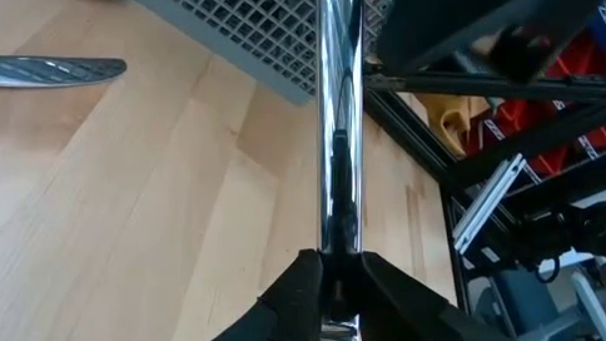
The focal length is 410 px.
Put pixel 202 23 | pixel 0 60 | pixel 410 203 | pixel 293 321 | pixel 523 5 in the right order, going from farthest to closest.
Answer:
1. pixel 410 203
2. pixel 202 23
3. pixel 0 60
4. pixel 523 5
5. pixel 293 321

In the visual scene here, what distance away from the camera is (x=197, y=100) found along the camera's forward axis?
302mm

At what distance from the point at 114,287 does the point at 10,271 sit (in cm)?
4.5

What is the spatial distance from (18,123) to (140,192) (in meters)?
0.069

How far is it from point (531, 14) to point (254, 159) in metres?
0.222

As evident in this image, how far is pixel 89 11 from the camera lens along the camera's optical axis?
26.7cm

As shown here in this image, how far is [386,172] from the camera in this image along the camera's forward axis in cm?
48.3

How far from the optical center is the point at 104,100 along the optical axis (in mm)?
243

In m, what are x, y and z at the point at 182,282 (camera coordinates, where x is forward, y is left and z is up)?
(0.222, 0.068, -0.063)

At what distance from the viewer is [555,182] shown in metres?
2.362

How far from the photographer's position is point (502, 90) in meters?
0.476

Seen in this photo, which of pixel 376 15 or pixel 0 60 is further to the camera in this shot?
pixel 376 15

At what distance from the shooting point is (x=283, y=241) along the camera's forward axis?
0.979 feet

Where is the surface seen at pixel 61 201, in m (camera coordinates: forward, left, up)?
(0.196, 0.120, -0.015)

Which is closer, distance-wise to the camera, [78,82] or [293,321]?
[293,321]

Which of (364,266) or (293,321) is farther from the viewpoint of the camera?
(364,266)

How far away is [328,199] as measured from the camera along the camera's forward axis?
101mm

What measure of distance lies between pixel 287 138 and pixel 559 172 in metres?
2.532

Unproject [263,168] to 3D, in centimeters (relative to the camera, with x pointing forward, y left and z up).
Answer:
(32.1, 3.1, 0.1)

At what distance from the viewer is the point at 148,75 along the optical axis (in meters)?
0.278

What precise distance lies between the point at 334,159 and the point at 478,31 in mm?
56

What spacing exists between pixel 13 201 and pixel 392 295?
0.601 feet

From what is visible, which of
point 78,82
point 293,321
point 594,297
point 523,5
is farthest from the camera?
point 594,297
